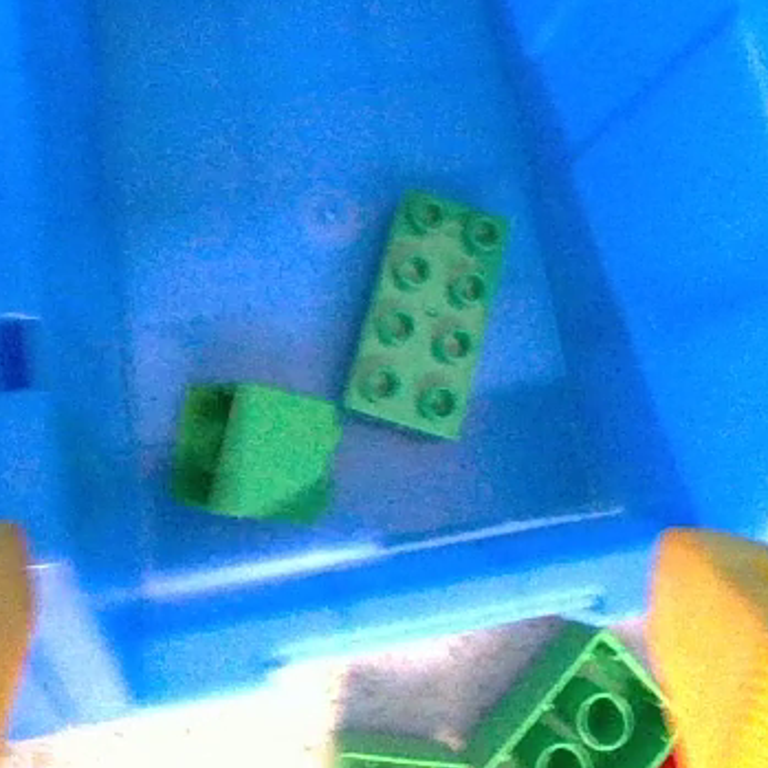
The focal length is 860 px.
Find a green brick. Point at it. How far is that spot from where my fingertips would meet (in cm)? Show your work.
Where the fingertips would meet: at (337, 573), depth ≈ 9.3 cm
Green brick: at (421, 337), depth ≈ 23.1 cm
Ahead = object depth − fingertip depth = 23.1 − 9.3 = 13.8 cm
Right of the fingertips ≈ 2.5 cm
Down from the fingertips ≈ -1.3 cm
Straight-line distance = √(ahead² + right² + down²) = √(13.8² + 2.5² + (-1.3)²) = 14.1 cm
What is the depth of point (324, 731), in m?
0.223
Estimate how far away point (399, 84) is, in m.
0.265
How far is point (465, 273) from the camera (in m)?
0.234
